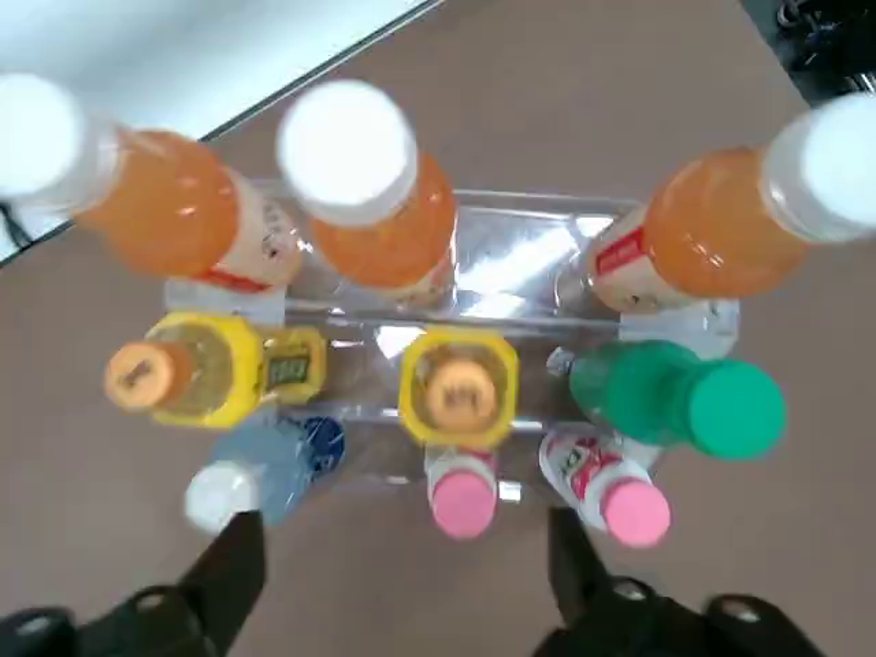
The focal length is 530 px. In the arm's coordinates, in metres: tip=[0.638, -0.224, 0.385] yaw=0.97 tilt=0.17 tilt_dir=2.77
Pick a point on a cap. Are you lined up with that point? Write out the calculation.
Cap: at (345, 140)
Going straight down, the gripper lands at: (448, 405)
Gap right in the image ≈ -0.017 m
Gap up in the image ≈ 0.108 m
Image right, in the arm's axes = (cos(yaw), sin(yaw)) = (cos(0.97), sin(0.97)) = (0.565, 0.825)
Image up, in the arm's axes = (-sin(yaw), cos(yaw)) = (-0.825, 0.565)
Move = gap right × image right + gap up × image up = -0.017 × (0.565, 0.825) + 0.108 × (-0.825, 0.565) = (-0.099, 0.047) m
Goal = tip + move = (0.638, -0.224) + (-0.099, 0.047) = (0.539, -0.177) m
Distance to move = √((-0.099)² + 0.047²) = 0.110 m
Lined up (within 0.02 m)? 0.110 ≥ 0.02, so no
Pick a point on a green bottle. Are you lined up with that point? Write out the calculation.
Green bottle: at (652, 389)
Going straight down, the gripper lands at: (448, 405)
Gap right in the image ≈ 0.119 m
Gap up in the image ≈ 0.028 m
Image right, in the arm's axes = (cos(yaw), sin(yaw)) = (cos(0.97), sin(0.97)) = (0.565, 0.825)
Image up, in the arm's axes = (-sin(yaw), cos(yaw)) = (-0.825, 0.565)
Move = gap right × image right + gap up × image up = 0.119 × (0.565, 0.825) + 0.028 × (-0.825, 0.565) = (0.044, 0.114) m
Goal = tip + move = (0.638, -0.224) + (0.044, 0.114) = (0.682, -0.110) m
Distance to move = √(0.044² + 0.114²) = 0.122 m
Lined up (within 0.02 m)? 0.122 ≥ 0.02, so no
